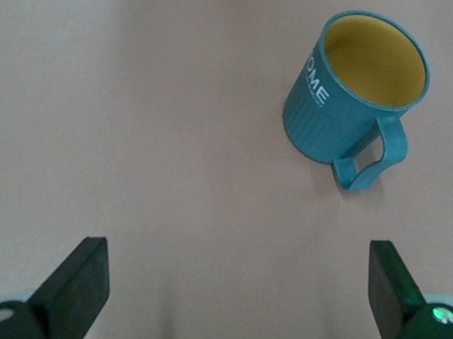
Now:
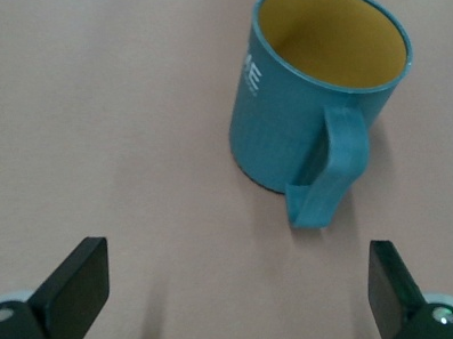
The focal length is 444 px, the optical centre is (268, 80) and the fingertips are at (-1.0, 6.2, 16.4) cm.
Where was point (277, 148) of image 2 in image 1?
[333, 139]
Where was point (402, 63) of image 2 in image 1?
[423, 80]
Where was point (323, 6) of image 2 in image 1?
[361, 27]
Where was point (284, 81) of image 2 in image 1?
[347, 102]
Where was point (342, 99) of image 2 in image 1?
[389, 113]
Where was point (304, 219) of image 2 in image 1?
[355, 186]
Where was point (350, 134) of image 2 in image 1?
[396, 135]
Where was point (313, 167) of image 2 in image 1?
[359, 151]
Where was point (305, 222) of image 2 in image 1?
[355, 187]
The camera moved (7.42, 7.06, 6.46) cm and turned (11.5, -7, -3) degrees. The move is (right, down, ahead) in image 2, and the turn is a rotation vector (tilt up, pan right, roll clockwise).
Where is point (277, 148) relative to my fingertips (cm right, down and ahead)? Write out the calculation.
Match in image 1: (333, 139)
Lens distortion: small
Corrected for the turn = (333, 139) rotated by (-11.5, 7, 3) degrees = (389, 242)
Disparity in x = 389 − 277 = 112 px
Pixels from centre = 389 − 268 = 121 px
Depth = (focal length × move right − pixels from centre × move ahead) / disparity = (444 × 7.42 − 121 × 6.46) / 112 = (3294.48 − 781.66) / 112 = 2512.82 / 112 = 22.4 cm
Right of the camera = (x − centre x) × depth / focal length = (277 − 268) × 22.4 / 444 = 0.5 cm
Down from the camera = (y − centre y) × depth / focal length = (148 − 80) × 22.4 / 444 = 3.4 cm
From the fingertips = (right, down, depth) − fingertips = (0.5, 3.4, 22.4) − (-1.0, 6.2, 16.4) = (1.5, -2.8, 6.0) cm
Is that point where the fingertips would close? no
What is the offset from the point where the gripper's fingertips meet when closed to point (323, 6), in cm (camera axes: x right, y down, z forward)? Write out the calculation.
Match in image 1: (361, 27)
Lens distortion: small
Corrected for the turn = (361, 27) rotated by (-11.5, 7, 3) degrees = (420, 123)
Disparity in y = 123 − 6 = 117 px
Pixels from centre = 123 − 80 = 43 px
Depth = (focal length × move down − pixels from centre × move ahead) / disparity = (444 × 7.06 − 43 × 6.46) / 117 = (3134.64 − 277.78) / 117 = 2856.86 / 117 = 24.4 cm
Right of the camera = (x − centre x) × depth / focal length = (323 − 268) × 24.4 / 444 = 3.0 cm
Down from the camera = (y − centre y) × depth / focal length = (6 − 80) × 24.4 / 444 = -4.1 cm
From the fingertips = (right, down, depth) − fingertips = (3.0, -4.1, 24.4) − (-1.0, 6.2, 16.4) = (4.0, -10.3, 8.0) cm
Is that point where the fingertips would close? no
